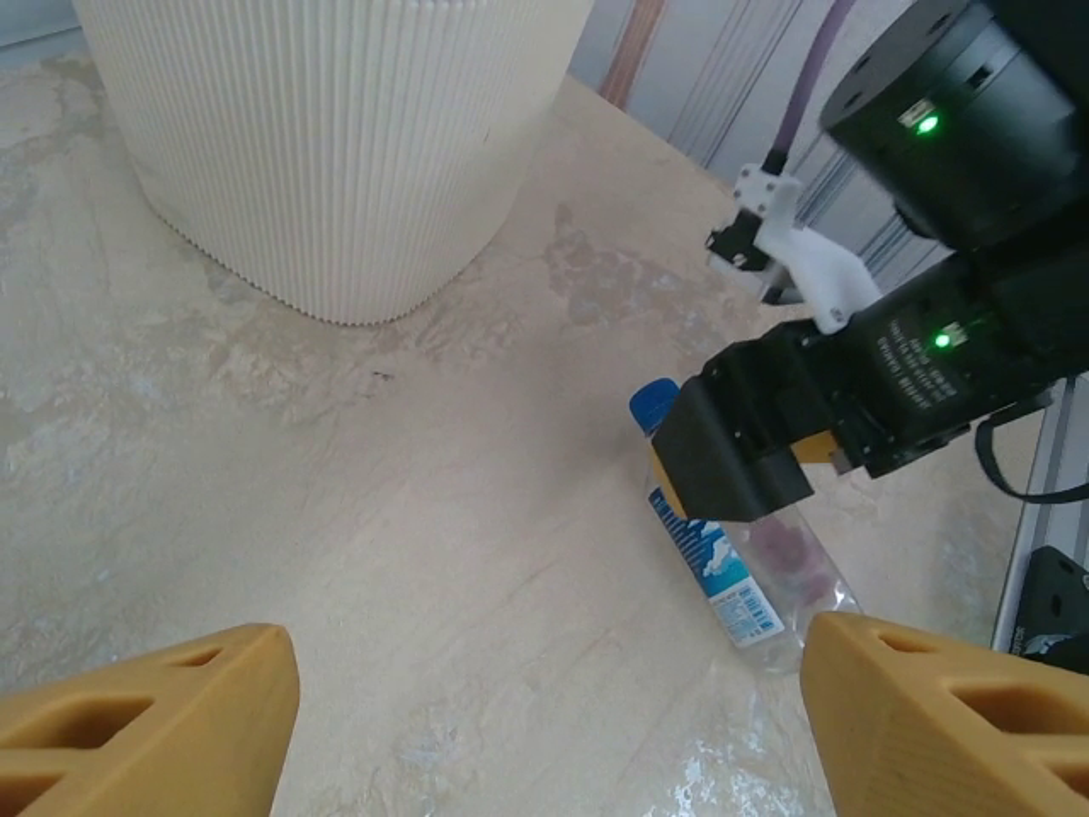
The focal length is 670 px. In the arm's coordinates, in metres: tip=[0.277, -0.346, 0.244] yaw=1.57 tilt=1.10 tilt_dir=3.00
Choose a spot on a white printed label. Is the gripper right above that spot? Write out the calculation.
White printed label: pixel (742, 608)
Spot straight below the gripper: (391, 795)
Error right in the image ≈ 0.154 m
Error up in the image ≈ 0.081 m
Image right, in the arm's axes = (cos(yaw), sin(yaw)) = (cos(1.57), sin(1.57)) = (0.001, 1.000)
Image up, in the arm's axes = (-sin(yaw), cos(yaw)) = (-1.000, 0.001)
Move = error right × image right + error up × image up = 0.154 × (0.001, 1.000) + 0.081 × (-1.000, 0.001) = (-0.081, 0.154) m
Target = tip + move = (0.277, -0.346) + (-0.081, 0.154) = (0.196, -0.192) m
Distance to move = √((-0.081)² + 0.154²) = 0.174 m
Lined up (within 0.02 m)? 0.174 ≥ 0.02, so no
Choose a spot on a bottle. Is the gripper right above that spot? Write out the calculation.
Bottle: pixel (766, 574)
Spot straight below the gripper: (391, 795)
Error right in the image ≈ 0.162 m
Error up in the image ≈ 0.094 m
Image right, in the arm's axes = (cos(yaw), sin(yaw)) = (cos(1.57), sin(1.57)) = (0.001, 1.000)
Image up, in the arm's axes = (-sin(yaw), cos(yaw)) = (-1.000, 0.001)
Move = error right × image right + error up × image up = 0.162 × (0.001, 1.000) + 0.094 × (-1.000, 0.001) = (-0.094, 0.162) m
Target = tip + move = (0.277, -0.346) + (-0.094, 0.162) = (0.183, -0.184) m
Distance to move = √((-0.094)² + 0.162²) = 0.187 m
Lined up (within 0.02 m)? 0.187 ≥ 0.02, so no
